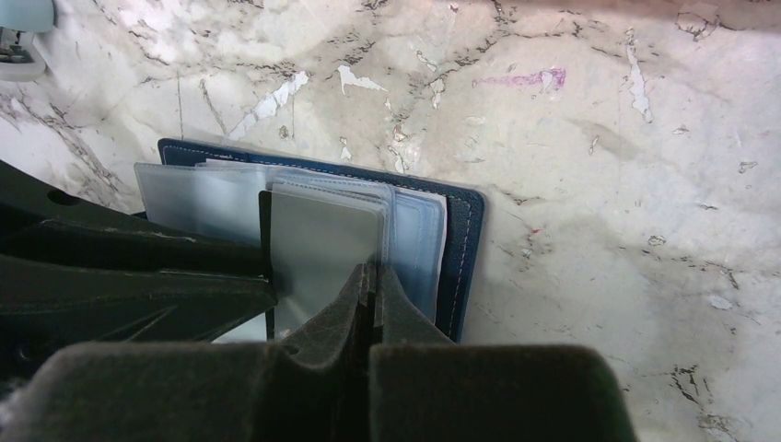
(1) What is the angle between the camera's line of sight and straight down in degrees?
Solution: 34°.
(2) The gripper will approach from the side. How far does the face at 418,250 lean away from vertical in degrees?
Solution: 88°.
